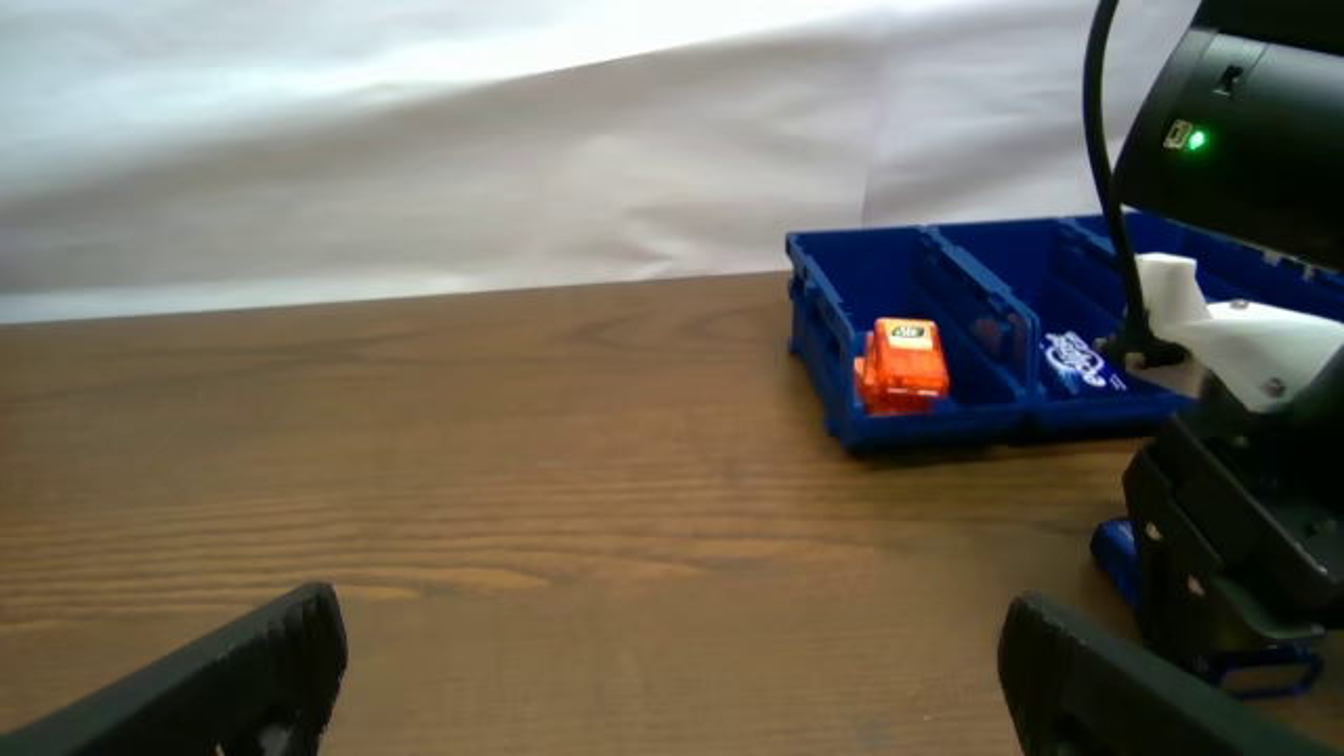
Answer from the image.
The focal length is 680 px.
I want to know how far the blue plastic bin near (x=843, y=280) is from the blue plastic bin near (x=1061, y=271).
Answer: 15.1 centimetres
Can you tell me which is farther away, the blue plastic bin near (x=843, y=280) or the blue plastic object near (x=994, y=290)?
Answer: the blue plastic bin
